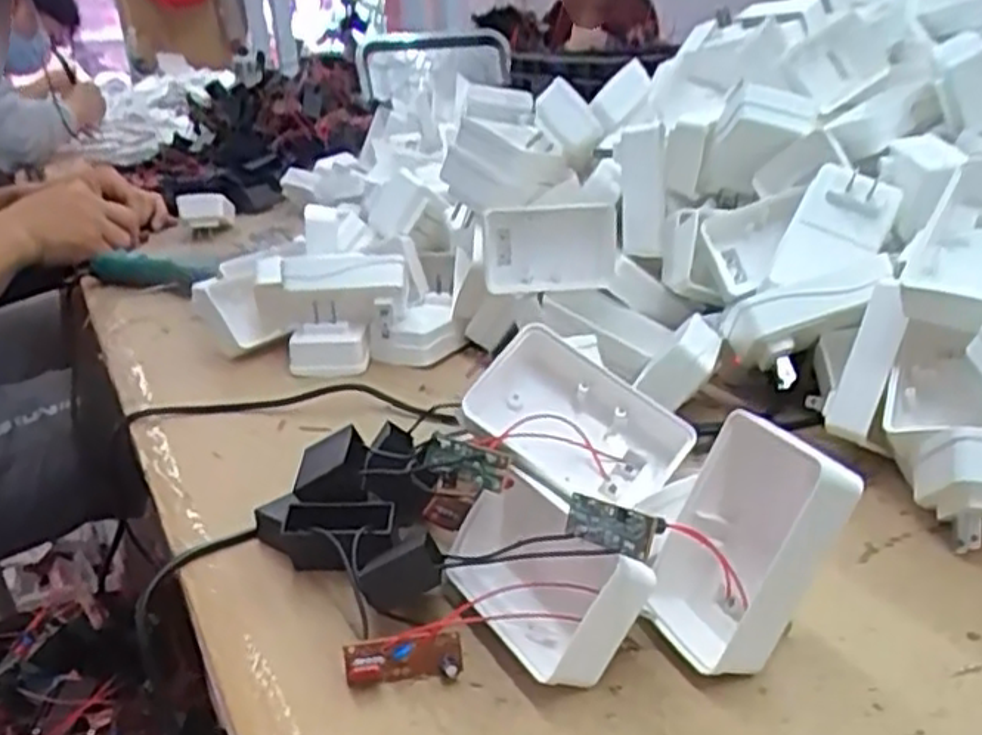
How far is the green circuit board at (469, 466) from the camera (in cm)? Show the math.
Opposite edges: (417, 451), (505, 478)
Real size ~ 3.8 cm
Size in pixels = sqrt((505 - 417)**2 + (478 - 451)**2) = 92 px
Focal length ~ 900 px
Depth = focal length * real size / size in pixels = 900 * 3.8 / 92 = 37.2 cm
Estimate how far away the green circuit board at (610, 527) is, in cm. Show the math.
Opposite edges: (569, 502), (662, 532)
Real size ~ 3.5 cm
Size in pixels = sqrt((662 - 569)**2 + (532 - 502)**2) = 98 px
Depth = focal length * real size / size in pixels = 900 * 3.5 / 98 = 32.1 cm
